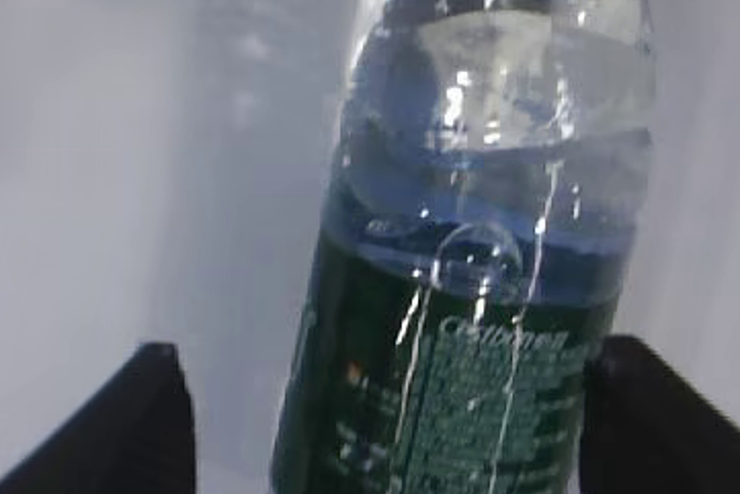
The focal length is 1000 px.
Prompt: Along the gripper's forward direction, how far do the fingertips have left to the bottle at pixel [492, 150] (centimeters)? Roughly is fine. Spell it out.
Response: Five centimetres

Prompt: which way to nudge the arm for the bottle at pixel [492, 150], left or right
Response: Right

